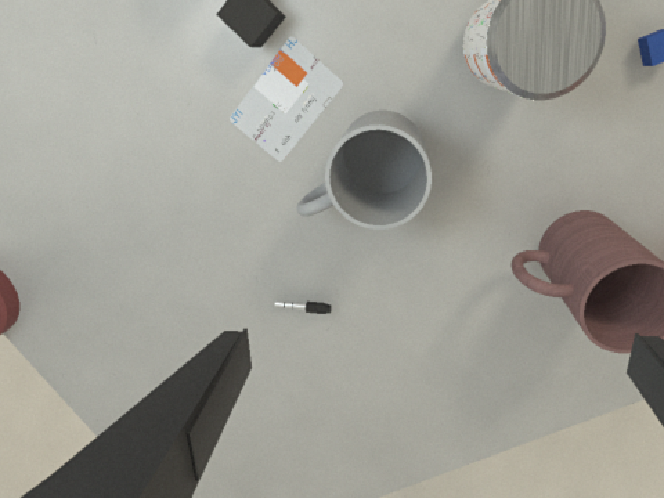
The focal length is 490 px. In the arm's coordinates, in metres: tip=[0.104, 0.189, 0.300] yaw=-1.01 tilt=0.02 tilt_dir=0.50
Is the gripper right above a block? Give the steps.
Block: pixel (251, 20)
Going straight down, the gripper lands at: (411, 128)
Error right in the image ≈ -0.116 m
Error up in the image ≈ 0.079 m
Image right, in the arm's axes = (cos(yaw), sin(yaw)) = (cos(-1.01), sin(-1.01)) = (0.532, -0.847)
Image up, in the arm's axes = (-sin(yaw), cos(yaw)) = (0.847, 0.532)
Move = error right * image right + error up * image up = -0.116 * (0.532, -0.847) + 0.079 * (0.847, 0.532) = (0.005, 0.140) m
New position = tip + move = (0.104, 0.189) + (0.005, 0.140) = (0.109, 0.329) m
Distance to move = sqrt(0.005^2 + 0.140^2) = 0.140 m
Lined up (within 0.02 m)? 0.140 >= 0.02, so no
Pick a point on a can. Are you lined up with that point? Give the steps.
Can: pixel (534, 44)
Going straight down, the gripper lands at: (411, 128)
Error right in the image ≈ 0.065 m
Error up in the image ≈ 0.062 m
Image right, in the arm's axes = (cos(yaw), sin(yaw)) = (cos(-1.01), sin(-1.01)) = (0.532, -0.847)
Image up, in the arm's axes = (-sin(yaw), cos(yaw)) = (0.847, 0.532)
Move = error right * image right + error up * image up = 0.065 * (0.532, -0.847) + 0.062 * (0.847, 0.532) = (0.087, -0.022) m
New position = tip + move = (0.104, 0.189) + (0.087, -0.022) = (0.191, 0.167) m
Distance to move = sqrt(0.087^2 + (-0.022)^2) = 0.090 m
Lined up (within 0.02 m)? 0.090 >= 0.02, so no
